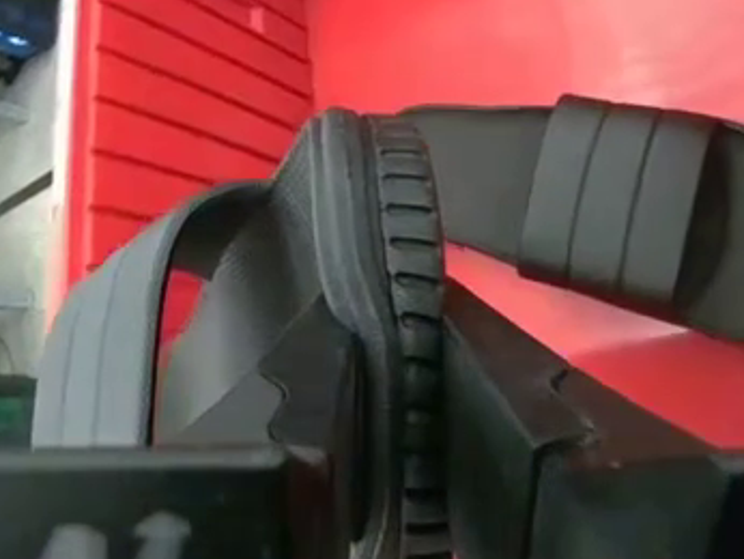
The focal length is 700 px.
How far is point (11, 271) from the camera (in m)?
3.11
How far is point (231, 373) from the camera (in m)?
0.15
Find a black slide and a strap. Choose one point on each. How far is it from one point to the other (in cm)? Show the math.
Black slide: pixel (650, 207), depth ≈ 31.6 cm
Strap: pixel (620, 158), depth ≈ 32.6 cm
Gap in the image plane ≈ 2.5 cm
Depth gap = 32.6 - 31.6 = 1.0 cm
Straight-line distance = sqrt(gap in the image plane^2 + depth gap^2) = sqrt(2.5^2 + 1.0^2) = 2.7 cm
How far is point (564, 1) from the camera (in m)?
0.43
